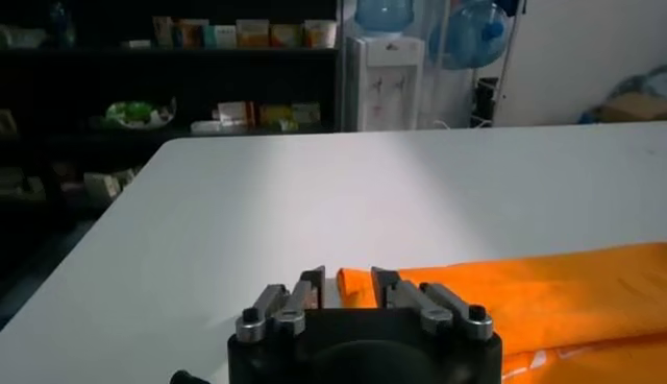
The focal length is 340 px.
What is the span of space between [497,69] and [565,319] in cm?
206.0

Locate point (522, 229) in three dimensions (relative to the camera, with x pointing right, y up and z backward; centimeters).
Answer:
(21.4, -3.9, -39.2)

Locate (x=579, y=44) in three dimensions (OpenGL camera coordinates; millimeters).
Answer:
(1434, 886, -1994)

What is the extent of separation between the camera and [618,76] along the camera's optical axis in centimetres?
213.6

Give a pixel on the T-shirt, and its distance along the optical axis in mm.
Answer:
(543, 287), 285 mm

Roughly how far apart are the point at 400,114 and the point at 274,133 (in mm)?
625

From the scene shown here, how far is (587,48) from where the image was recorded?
2011 mm

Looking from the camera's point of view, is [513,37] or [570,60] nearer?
[513,37]

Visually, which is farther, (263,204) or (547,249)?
(263,204)

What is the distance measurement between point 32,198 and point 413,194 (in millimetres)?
2140

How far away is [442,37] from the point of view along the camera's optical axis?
1.579m

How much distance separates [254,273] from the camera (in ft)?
1.073

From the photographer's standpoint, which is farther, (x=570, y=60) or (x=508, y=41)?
(x=570, y=60)

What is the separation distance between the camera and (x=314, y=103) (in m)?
1.842

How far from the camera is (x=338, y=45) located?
1.557 meters

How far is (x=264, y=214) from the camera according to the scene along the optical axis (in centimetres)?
41.8

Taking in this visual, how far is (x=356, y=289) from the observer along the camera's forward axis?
29.0 cm

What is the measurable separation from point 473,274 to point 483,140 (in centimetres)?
40.6
